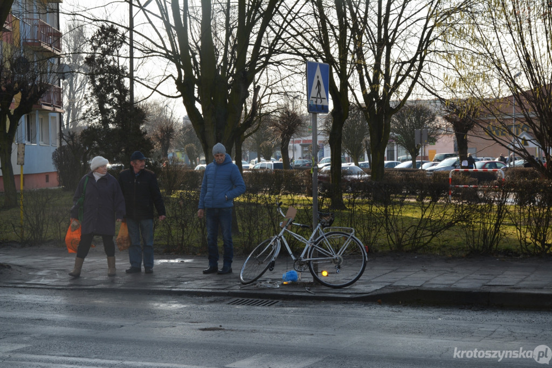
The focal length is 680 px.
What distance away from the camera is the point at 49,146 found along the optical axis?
4409 centimetres

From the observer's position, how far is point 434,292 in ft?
27.3

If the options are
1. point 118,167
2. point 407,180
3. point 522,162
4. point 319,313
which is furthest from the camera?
point 522,162

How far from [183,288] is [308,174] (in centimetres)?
1175

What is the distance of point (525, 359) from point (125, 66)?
23.2 m

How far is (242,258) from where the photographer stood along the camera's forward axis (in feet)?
40.2

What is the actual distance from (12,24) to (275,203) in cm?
2482

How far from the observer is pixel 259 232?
1223 centimetres

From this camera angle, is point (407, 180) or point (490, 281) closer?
point (490, 281)

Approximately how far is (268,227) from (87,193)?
130 inches

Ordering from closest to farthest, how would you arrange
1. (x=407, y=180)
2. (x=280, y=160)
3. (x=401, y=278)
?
(x=401, y=278)
(x=407, y=180)
(x=280, y=160)

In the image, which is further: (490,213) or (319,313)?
(490,213)

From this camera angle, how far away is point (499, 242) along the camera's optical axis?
1124cm

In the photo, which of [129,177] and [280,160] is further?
[280,160]

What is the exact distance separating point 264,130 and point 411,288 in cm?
6312

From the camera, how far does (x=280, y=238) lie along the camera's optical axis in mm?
9336

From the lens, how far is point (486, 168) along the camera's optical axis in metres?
44.1

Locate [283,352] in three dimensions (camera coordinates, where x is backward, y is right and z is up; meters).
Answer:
(-5.79, 0.07, -1.44)

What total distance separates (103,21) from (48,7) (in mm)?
1276

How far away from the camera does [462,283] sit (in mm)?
8836

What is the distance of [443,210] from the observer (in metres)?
11.4

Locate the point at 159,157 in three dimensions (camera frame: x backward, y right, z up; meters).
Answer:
(-29.14, -5.01, 1.15)

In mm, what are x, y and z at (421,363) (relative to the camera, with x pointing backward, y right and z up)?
(-5320, 1143, -1410)
